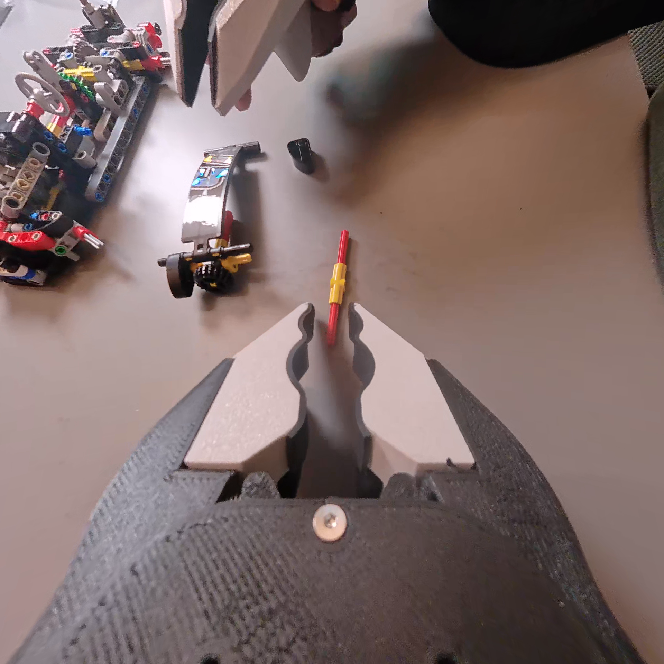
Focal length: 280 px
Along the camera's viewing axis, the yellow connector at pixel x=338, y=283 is 15.5 cm out.
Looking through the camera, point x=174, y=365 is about 16.0 cm away.
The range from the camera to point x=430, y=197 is 17.2 cm.
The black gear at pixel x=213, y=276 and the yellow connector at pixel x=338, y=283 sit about 6.8 cm from each other.
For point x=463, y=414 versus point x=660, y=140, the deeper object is point x=660, y=140.
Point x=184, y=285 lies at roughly 15.4 cm from the camera.
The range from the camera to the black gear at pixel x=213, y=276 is 15.2 cm.
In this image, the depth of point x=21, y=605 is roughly 13.2 cm.
